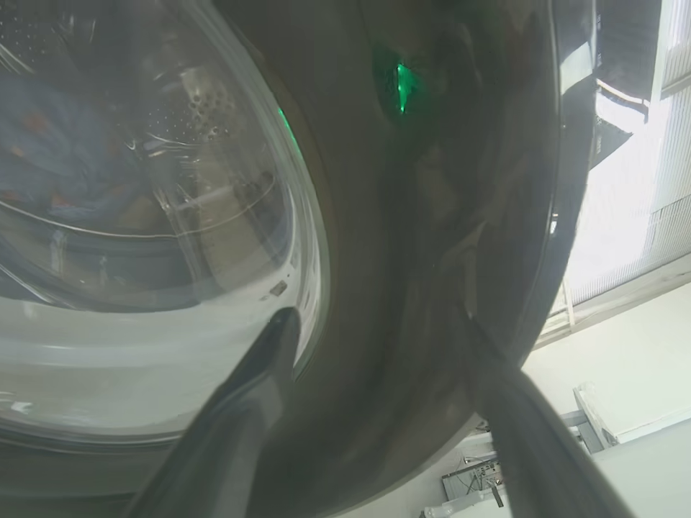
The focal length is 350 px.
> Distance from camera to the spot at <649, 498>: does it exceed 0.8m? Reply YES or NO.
YES
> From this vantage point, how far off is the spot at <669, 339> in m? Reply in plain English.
Roughly 2.05m.
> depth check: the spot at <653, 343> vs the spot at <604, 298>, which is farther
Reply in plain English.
The spot at <604, 298> is farther.
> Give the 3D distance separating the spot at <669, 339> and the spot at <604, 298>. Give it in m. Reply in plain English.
That's roughly 0.50m.
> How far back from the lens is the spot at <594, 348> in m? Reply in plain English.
It's roughly 2.30m from the lens.
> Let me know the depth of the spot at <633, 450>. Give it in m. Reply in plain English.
The camera is 1.04m from the spot at <633, 450>.
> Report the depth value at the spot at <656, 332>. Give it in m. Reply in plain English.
About 2.12m.
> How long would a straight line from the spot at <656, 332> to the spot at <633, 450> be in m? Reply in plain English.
Best guess: 1.60m.
